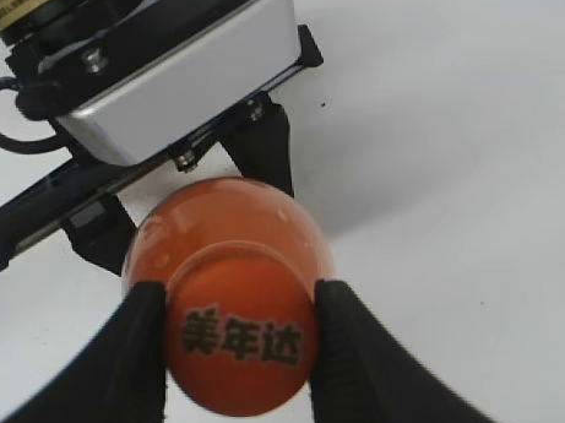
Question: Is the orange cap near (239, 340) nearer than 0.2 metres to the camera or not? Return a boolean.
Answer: true

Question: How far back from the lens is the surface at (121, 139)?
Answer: 0.156 metres

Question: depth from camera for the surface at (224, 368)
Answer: 0.103 metres

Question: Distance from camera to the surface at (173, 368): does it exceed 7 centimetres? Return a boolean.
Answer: true

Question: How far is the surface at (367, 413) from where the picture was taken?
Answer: 0.079 metres

